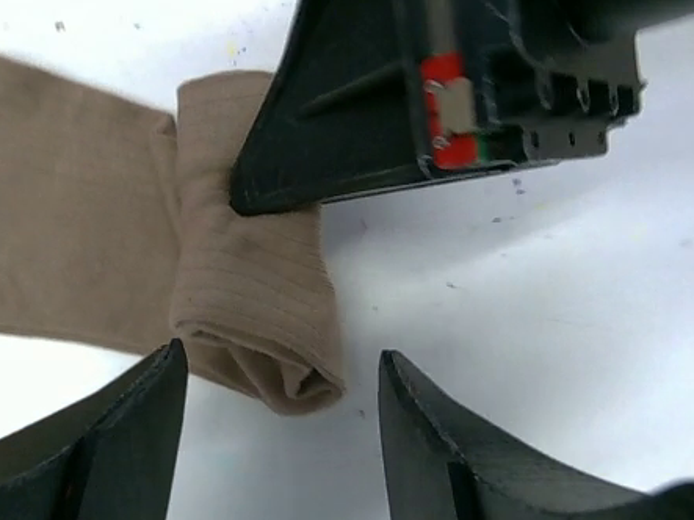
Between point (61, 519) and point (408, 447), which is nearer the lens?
Point (61, 519).
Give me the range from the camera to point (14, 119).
19.3 centimeters.
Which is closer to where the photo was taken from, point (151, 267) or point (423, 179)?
Point (423, 179).
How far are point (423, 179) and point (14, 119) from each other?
14.2 centimeters.
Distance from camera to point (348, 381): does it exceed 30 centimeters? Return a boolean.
False
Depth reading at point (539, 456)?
8.6 centimeters.
